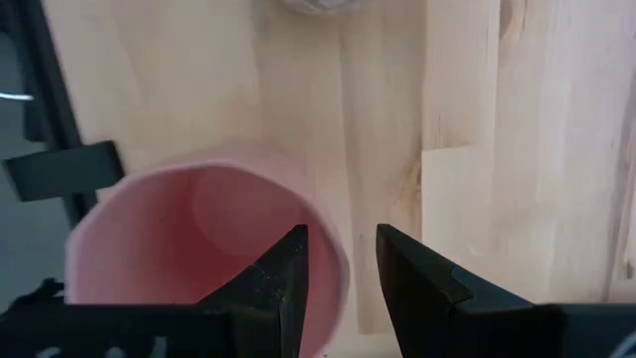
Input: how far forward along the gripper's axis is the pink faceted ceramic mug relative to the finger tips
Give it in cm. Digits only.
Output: 7.6
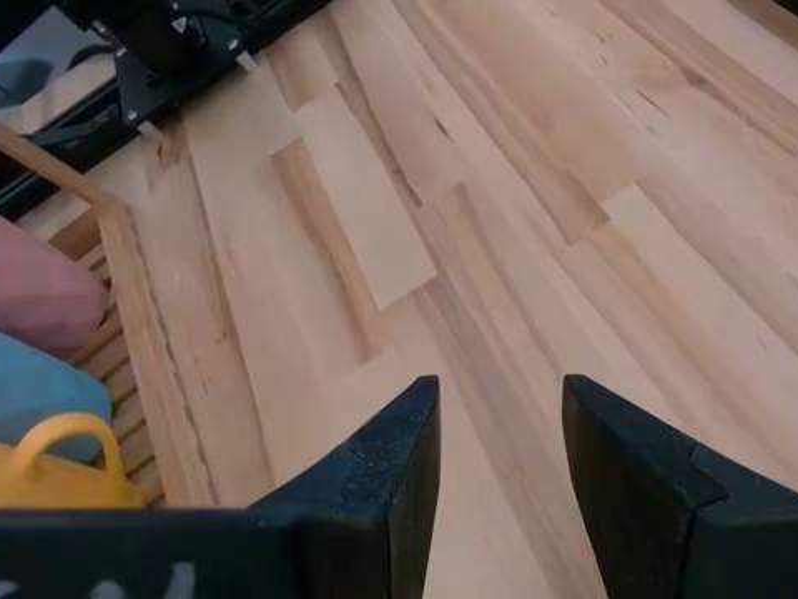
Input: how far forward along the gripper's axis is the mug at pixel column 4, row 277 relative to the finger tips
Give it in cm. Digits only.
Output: 22.0
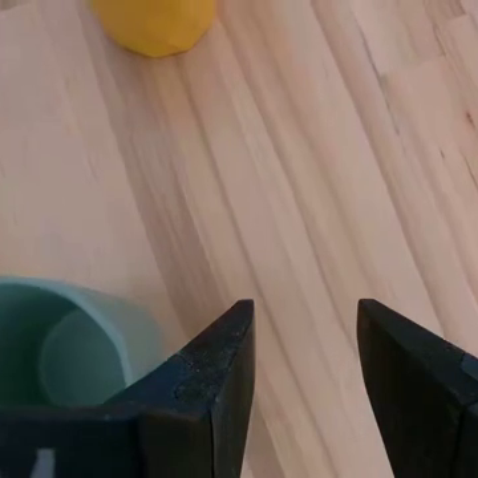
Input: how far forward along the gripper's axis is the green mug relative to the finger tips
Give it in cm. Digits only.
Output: 9.0
